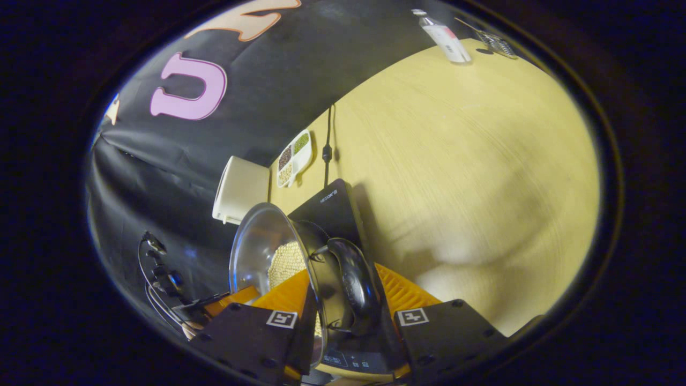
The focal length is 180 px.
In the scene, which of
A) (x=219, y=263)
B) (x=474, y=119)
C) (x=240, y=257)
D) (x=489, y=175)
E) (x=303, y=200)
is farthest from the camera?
(x=219, y=263)

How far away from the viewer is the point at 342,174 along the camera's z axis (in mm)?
324

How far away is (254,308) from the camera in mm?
63

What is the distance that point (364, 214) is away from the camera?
263mm

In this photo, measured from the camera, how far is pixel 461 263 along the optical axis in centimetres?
14.8

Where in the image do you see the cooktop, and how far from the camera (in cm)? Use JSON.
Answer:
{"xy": [334, 206], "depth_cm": 23.7}

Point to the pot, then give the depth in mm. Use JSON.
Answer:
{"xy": [257, 242], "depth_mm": 252}

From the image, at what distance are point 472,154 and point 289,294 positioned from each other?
0.257m

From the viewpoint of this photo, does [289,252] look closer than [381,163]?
Yes

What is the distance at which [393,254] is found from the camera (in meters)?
0.211

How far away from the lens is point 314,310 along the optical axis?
85 mm

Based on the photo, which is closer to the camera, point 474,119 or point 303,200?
point 474,119

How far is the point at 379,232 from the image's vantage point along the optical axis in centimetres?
23.5

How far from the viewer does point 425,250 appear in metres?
0.184

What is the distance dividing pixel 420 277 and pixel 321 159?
32.6 centimetres

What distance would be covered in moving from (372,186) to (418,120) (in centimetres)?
15.2

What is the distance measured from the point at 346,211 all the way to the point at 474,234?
162 millimetres

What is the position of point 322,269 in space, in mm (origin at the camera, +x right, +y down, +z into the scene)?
(-16, 64, 122)

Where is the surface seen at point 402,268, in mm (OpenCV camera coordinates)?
(75, 105, 195)
